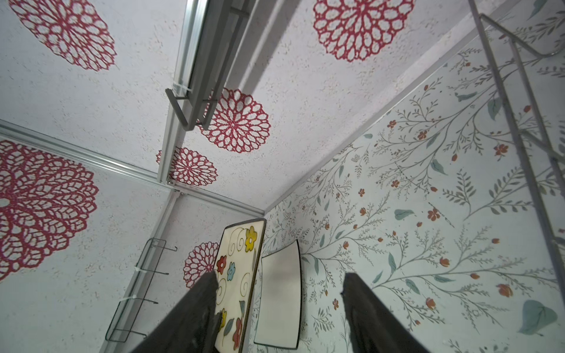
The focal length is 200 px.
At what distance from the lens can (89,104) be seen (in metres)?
0.525

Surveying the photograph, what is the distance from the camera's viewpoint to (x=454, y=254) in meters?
0.252

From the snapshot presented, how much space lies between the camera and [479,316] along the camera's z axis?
0.216m

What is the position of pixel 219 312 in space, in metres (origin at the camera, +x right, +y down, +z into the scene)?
(-0.122, 0.261, 0.392)

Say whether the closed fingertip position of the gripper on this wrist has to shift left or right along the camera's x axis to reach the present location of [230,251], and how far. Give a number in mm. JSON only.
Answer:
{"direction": "left", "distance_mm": 115}

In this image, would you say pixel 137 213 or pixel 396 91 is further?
pixel 137 213

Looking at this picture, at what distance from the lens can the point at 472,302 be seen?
22.4 cm

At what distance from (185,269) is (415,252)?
2.216 ft

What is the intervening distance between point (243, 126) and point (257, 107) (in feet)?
0.251

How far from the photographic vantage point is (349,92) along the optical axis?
465 millimetres

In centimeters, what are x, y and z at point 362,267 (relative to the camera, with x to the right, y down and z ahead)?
(15.0, 16.2, 35.9)

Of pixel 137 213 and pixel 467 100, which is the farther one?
pixel 137 213

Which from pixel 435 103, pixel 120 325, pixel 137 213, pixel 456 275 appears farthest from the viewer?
pixel 137 213

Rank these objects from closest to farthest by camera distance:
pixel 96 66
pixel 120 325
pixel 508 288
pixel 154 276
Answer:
pixel 508 288
pixel 96 66
pixel 120 325
pixel 154 276

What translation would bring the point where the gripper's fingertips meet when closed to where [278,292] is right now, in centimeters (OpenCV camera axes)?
(-0.6, 26.0, 45.1)

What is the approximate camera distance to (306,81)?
1.484 ft

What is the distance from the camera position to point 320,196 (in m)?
0.543

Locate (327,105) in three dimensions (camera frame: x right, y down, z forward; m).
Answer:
(0.117, -0.156, 0.493)

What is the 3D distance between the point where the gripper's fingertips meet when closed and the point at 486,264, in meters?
0.274

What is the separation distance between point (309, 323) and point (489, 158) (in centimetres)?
41.9

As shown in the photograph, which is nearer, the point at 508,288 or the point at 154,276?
the point at 508,288

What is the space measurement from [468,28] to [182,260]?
0.910 meters

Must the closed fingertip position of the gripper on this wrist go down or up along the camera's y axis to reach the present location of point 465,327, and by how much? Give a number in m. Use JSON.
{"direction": "down", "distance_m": 0.114}

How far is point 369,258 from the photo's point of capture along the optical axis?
1.162 feet

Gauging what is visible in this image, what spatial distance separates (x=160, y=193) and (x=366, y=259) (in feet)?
2.362

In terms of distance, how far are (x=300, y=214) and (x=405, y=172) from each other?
32.2cm

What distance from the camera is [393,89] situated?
447 mm
